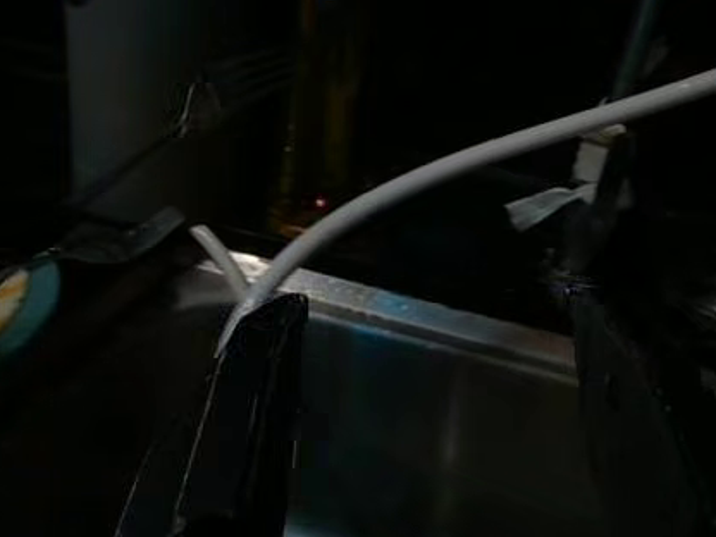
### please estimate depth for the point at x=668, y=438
7.6 centimeters

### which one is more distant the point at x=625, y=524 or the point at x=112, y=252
The point at x=112, y=252

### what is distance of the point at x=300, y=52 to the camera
43.7 centimeters

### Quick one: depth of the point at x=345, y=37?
43.5 centimeters

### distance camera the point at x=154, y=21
40.7 centimeters

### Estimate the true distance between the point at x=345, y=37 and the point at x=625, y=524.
39.5 centimeters

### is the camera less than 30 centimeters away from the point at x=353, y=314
No

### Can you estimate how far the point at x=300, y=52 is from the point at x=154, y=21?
9.0 centimeters

